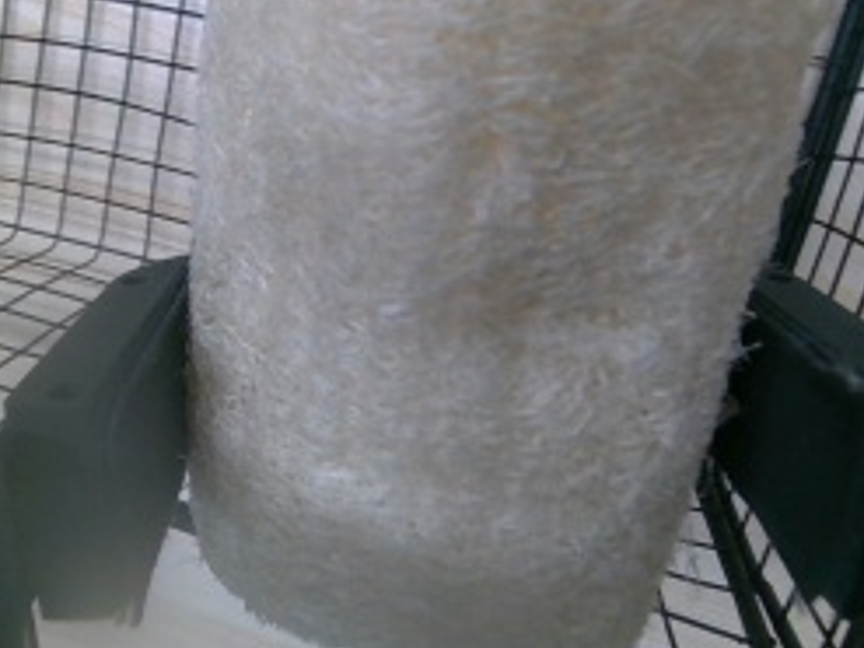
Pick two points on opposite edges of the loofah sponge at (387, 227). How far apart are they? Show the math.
Physical size ≈ 5.2 cm
Endpoints: (199, 174), (734, 325)
Size in pixels = √((734 − 199)² + (325 − 174)²) = 556 px
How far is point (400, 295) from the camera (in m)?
0.065
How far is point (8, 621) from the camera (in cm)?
4.8
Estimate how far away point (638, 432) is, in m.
0.069
